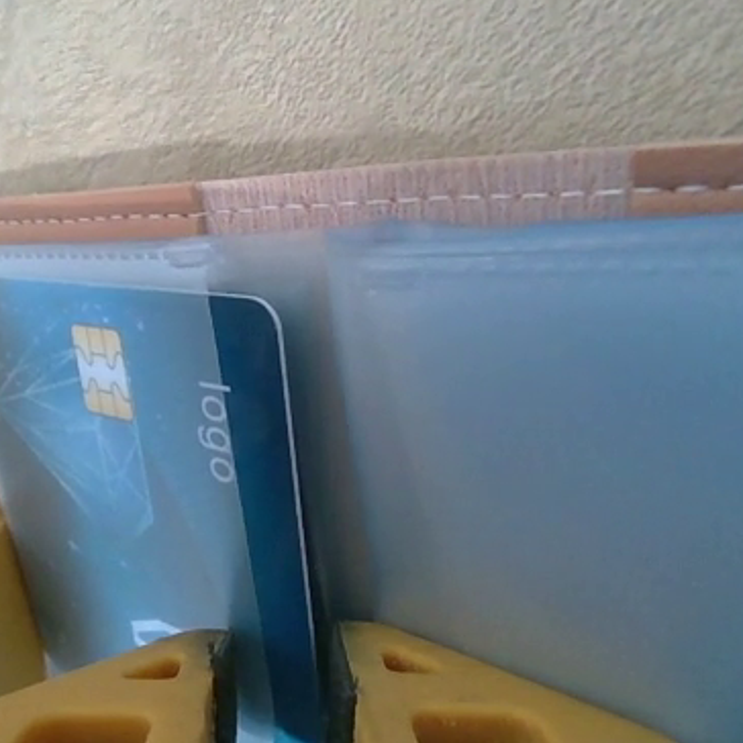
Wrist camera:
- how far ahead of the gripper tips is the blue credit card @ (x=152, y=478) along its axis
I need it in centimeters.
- about 0.9 cm
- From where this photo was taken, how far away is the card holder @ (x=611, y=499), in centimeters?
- about 6.5 cm
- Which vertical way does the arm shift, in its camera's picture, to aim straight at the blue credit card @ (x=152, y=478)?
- up
